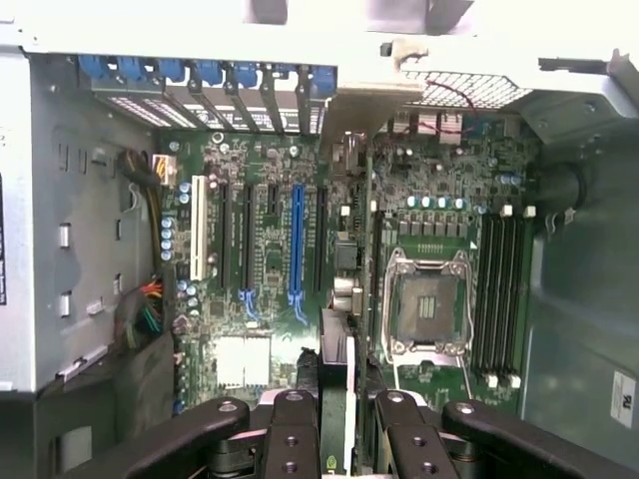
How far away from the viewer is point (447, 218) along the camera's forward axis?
340 millimetres

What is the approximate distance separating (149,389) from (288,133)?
22.0 cm

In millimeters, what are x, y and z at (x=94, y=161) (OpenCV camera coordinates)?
(-139, -52, 242)

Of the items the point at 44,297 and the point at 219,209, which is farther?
the point at 219,209

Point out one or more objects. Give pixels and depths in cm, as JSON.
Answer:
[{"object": "gpu", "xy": [334, 345], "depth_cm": 13.4}, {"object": "empty processor socket", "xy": [427, 305], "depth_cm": 34.4}]

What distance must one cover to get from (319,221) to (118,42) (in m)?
0.195

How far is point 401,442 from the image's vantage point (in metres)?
0.083

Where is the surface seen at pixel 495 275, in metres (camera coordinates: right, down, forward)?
(0.154, 0.028, 0.342)

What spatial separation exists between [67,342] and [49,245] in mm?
58

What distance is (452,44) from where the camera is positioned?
0.182 metres

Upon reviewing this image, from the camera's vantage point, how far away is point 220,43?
0.177 m

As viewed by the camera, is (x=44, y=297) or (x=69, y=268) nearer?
(x=44, y=297)

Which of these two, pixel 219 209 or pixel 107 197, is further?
pixel 219 209

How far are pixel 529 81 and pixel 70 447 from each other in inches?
12.27

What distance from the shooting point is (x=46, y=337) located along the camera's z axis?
202 millimetres

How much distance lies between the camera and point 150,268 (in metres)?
0.329

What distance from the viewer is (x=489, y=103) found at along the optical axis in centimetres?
28.4

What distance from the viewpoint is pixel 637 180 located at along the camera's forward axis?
0.231m
